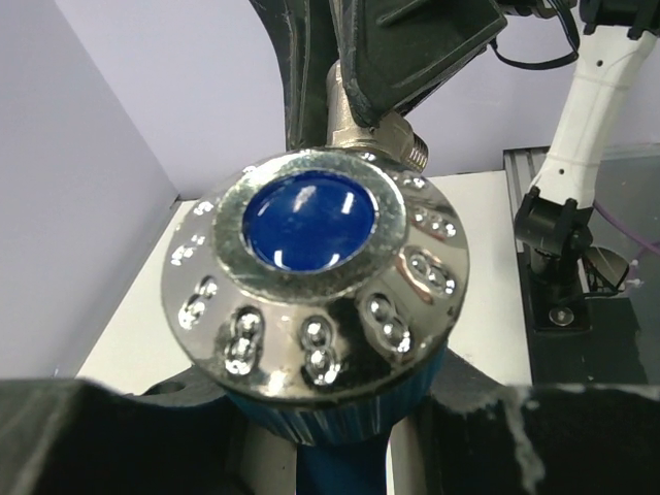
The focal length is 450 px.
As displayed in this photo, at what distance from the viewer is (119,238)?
904 millimetres

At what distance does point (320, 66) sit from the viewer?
16.1 cm

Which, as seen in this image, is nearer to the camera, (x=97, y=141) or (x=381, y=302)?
(x=381, y=302)

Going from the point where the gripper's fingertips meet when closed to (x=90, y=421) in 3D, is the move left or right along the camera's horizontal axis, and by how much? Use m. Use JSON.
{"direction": "left", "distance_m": 0.025}

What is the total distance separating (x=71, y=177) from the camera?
811mm

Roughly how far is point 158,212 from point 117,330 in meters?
0.312

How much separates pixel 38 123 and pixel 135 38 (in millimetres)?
222

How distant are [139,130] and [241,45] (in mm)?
324

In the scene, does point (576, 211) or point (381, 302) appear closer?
point (381, 302)

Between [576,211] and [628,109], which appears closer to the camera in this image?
[576,211]

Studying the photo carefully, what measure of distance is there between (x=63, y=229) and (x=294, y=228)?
2.792ft

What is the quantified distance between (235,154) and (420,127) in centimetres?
39.4

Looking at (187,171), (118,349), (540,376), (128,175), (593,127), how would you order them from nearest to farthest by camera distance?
(593,127), (540,376), (118,349), (128,175), (187,171)

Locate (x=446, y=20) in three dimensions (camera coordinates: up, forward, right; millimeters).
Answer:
(81, 157, 42)

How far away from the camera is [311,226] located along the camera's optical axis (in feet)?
0.213

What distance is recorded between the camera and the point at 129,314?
0.814m

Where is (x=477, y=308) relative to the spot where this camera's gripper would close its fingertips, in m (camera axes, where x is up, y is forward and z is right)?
(-0.069, 0.473, 0.205)

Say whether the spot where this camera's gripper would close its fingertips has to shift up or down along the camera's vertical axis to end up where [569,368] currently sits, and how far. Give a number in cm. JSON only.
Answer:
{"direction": "down", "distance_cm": 12.9}

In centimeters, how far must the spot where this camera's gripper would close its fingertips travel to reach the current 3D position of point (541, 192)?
45.1

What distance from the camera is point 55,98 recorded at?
78.8 cm

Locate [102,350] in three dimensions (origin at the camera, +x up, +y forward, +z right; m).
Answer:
(-0.171, 0.769, -0.376)

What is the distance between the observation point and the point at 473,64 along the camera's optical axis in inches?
28.43

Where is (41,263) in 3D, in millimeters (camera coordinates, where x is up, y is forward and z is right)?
(-26, 749, -460)

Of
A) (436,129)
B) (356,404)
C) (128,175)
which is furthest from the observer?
(128,175)

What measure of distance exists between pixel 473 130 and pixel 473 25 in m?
0.698

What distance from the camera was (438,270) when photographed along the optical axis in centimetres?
6.1

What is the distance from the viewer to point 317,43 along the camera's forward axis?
0.165 metres
